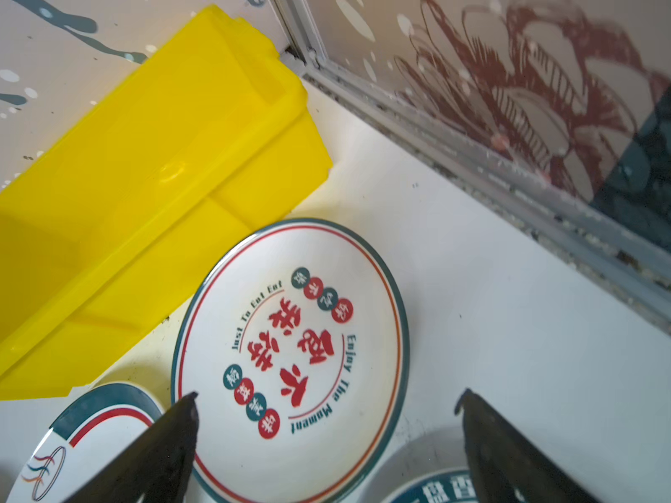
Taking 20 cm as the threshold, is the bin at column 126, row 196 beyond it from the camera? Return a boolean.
True

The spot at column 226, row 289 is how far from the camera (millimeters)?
Around 268 mm.

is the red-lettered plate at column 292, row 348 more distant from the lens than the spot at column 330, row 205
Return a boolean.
False

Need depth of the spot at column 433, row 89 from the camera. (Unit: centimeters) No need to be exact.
Approximately 29 cm.

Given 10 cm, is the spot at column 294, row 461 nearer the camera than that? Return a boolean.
False

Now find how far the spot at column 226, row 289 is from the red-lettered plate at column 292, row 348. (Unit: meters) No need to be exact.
My estimate is 0.09 m.

